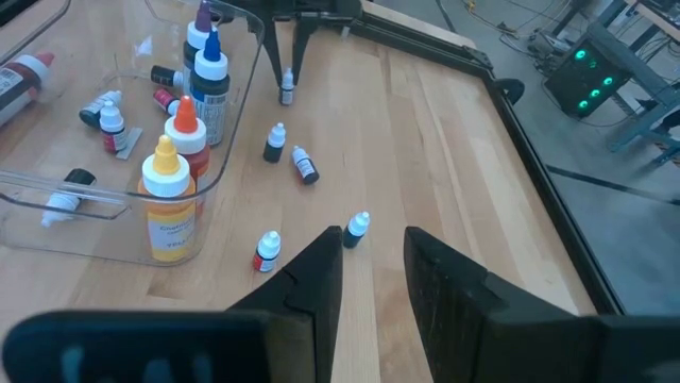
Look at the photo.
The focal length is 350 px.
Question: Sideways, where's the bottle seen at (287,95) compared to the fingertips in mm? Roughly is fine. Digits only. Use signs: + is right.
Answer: -78

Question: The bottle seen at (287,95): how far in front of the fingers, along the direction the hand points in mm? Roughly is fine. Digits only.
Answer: 356

